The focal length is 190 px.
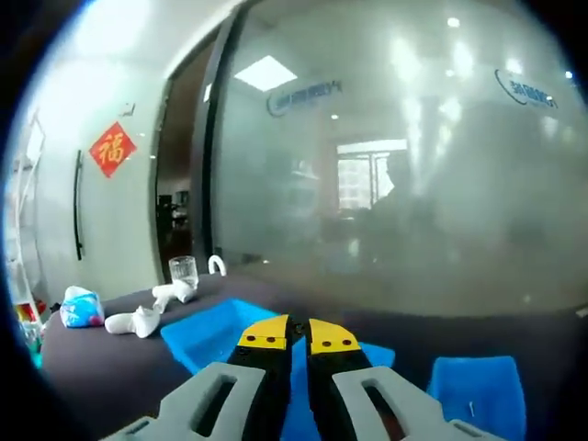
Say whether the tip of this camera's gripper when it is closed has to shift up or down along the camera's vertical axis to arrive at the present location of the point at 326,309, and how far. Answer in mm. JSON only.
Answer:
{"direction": "down", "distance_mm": 125}

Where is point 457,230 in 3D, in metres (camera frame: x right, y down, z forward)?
(0.301, 0.007, 0.297)

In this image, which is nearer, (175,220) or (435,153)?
(435,153)

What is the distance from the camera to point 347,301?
0.434m

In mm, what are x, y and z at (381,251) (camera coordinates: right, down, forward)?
(164, 52, 387)

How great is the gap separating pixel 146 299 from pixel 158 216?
1.105 m

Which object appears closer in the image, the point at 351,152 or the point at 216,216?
the point at 351,152

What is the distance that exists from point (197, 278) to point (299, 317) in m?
0.316

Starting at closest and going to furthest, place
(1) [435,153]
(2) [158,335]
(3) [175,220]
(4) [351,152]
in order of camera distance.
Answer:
(2) [158,335], (1) [435,153], (4) [351,152], (3) [175,220]

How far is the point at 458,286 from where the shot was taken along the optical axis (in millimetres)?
299

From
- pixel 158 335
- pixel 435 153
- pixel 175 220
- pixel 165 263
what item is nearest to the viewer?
pixel 158 335

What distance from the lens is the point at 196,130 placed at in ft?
2.071

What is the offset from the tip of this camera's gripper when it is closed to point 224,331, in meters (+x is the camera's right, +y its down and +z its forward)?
(-0.151, 0.129, 0.160)

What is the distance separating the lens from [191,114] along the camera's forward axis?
2.737ft

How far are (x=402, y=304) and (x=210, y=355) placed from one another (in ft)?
1.286

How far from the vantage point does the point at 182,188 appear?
966 millimetres

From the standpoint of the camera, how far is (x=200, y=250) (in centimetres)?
67.1

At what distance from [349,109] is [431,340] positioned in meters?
0.498

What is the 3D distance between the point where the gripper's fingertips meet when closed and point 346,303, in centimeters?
33.0

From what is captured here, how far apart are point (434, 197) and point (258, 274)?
1.716 feet

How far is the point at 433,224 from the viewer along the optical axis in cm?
32.4

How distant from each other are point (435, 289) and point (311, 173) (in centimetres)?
38.9

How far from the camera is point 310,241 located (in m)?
0.476

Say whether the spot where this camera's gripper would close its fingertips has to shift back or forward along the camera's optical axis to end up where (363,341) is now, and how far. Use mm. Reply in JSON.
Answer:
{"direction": "forward", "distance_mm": 150}

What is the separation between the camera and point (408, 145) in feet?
1.076

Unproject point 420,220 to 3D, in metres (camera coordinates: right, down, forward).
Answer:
(0.230, -0.013, 0.337)

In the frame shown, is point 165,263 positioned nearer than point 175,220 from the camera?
No
